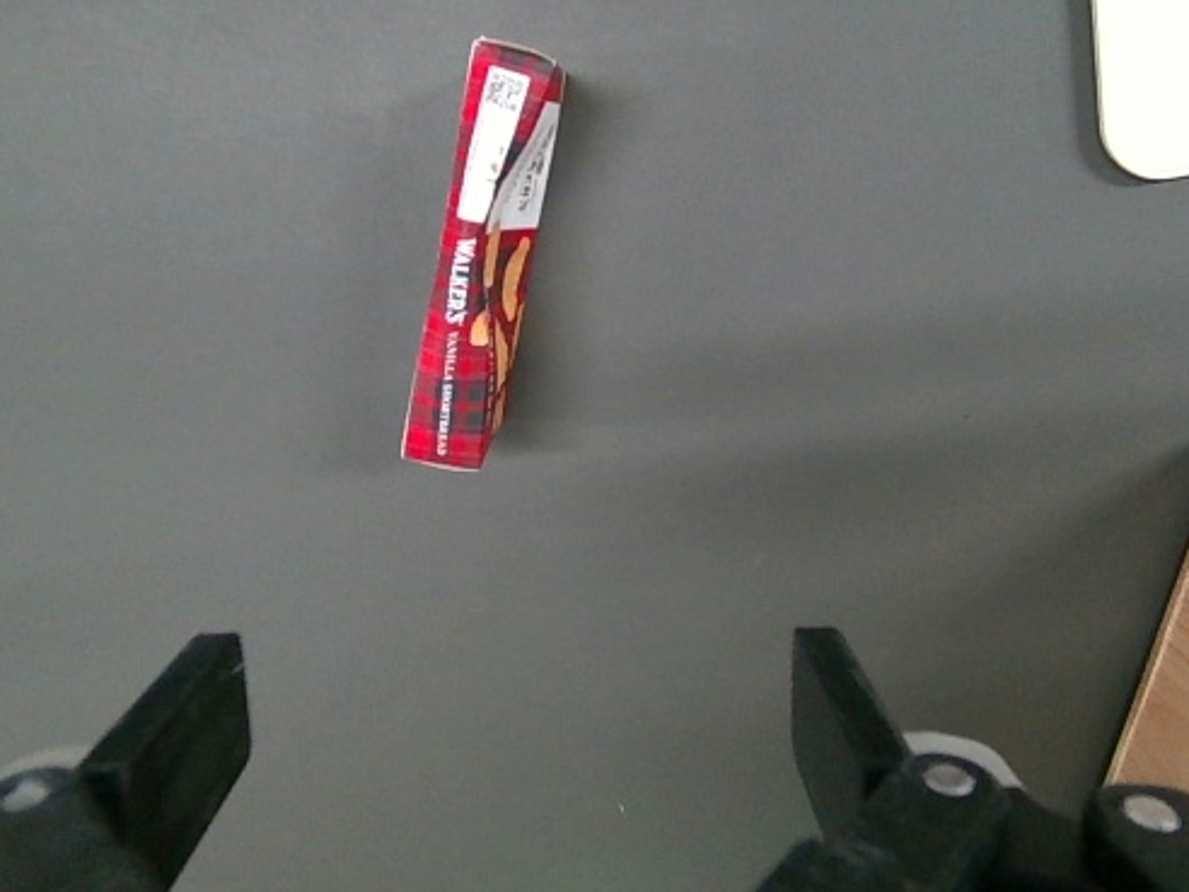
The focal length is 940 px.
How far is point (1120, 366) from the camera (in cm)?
55.5
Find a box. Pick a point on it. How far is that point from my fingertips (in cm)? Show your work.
Where the fingertips would meet: at (512, 637), depth ≈ 16.3 cm
Box: at (486, 255), depth ≈ 47.6 cm
Forward = object depth - fingertip depth = 47.6 - 16.3 = 31.3 cm
Right of the fingertips ≈ -3.6 cm
Down from the fingertips ≈ -9.4 cm
Distance = √(forward² + right² + down²) = √(31.3² + (-3.6)² + (-9.4)²) = 32.9 cm
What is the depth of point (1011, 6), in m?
0.518
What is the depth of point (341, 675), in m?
0.610
